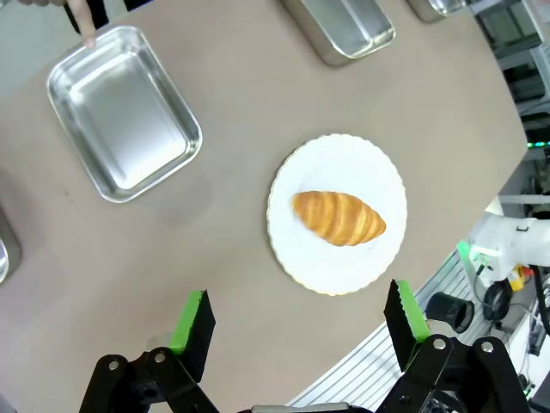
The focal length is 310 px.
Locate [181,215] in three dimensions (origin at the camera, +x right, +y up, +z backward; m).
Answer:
(-0.114, -0.005, -0.371)

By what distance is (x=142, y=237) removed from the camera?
1.170 ft

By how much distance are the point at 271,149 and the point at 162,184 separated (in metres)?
0.14

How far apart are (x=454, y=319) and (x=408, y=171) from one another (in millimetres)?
399

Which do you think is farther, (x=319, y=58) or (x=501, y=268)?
(x=501, y=268)

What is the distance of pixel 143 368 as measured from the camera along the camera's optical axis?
3.72 inches

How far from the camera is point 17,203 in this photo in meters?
0.30

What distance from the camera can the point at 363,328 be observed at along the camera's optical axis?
46.2 cm

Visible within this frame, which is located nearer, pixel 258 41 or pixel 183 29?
pixel 183 29

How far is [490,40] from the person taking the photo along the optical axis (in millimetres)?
1877

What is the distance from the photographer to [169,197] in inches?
14.37

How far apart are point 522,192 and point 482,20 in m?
1.48

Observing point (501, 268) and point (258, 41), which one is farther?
point (501, 268)

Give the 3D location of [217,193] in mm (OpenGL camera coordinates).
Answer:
(-71, 22, -383)

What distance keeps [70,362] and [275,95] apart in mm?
464

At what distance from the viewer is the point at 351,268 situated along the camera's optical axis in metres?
0.43

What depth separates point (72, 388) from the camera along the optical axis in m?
0.33

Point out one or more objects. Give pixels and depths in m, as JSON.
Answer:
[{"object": "pointed-at tray", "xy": [125, 120], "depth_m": 0.333}, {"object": "croissant", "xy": [339, 217], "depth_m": 0.388}]
